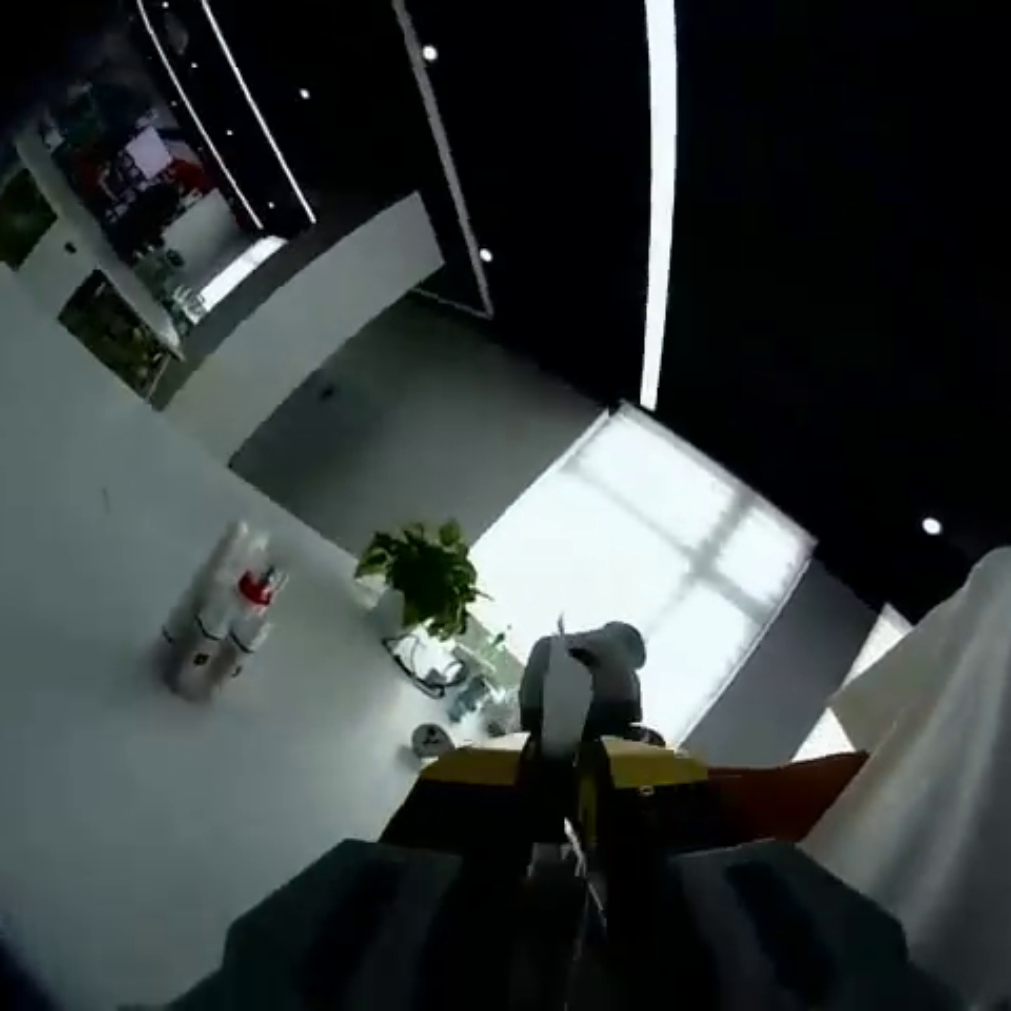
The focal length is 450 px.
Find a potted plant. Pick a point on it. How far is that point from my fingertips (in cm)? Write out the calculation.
Where the fingertips would meet: at (550, 702), depth ≈ 12.4 cm
Potted plant: at (428, 573), depth ≈ 118.5 cm
Ahead = object depth − fingertip depth = 118.5 − 12.4 = 106.1 cm
Right of the fingertips ≈ -35.7 cm
Down from the fingertips ≈ 6.7 cm
Distance = √(ahead² + right² + down²) = √(106.1² + (-35.7)² + 6.7²) = 112.1 cm
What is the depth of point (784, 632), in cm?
250.5
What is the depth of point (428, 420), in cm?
304.8
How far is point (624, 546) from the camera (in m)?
2.739
